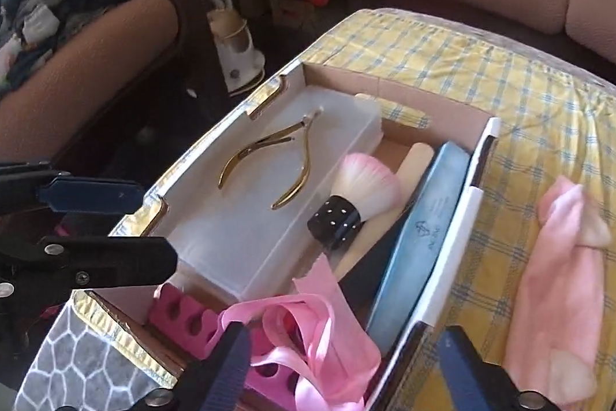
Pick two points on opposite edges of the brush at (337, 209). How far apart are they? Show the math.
Real size ≈ 6.6 cm
Opposite edges: (310, 233), (387, 166)
Size in the image = √((387 - 310)² + (233 - 166)²) = 102 px
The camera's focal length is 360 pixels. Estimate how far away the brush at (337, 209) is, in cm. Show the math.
Depth = focal length × real size / size in the image = 360 × 6.6 / 102 = 23.3 cm
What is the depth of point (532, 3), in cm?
67.1
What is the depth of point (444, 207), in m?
0.238
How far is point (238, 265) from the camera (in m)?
0.194
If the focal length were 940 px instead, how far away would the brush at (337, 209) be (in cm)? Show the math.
Depth = focal length × real size / size in the image = 940 × 6.6 / 102 = 60.8 cm
